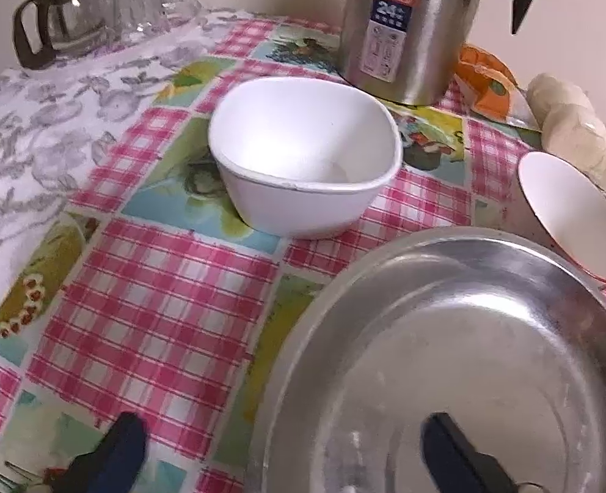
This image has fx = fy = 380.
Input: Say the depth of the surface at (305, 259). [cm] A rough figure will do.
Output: 23 cm.
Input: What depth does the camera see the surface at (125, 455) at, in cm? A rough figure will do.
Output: 8 cm.
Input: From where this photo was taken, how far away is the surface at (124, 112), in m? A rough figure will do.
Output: 0.31 m.
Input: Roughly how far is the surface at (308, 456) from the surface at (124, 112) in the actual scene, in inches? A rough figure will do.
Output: 13 in.
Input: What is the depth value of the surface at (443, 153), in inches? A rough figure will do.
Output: 12 in.
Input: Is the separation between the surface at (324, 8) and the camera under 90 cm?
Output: Yes.
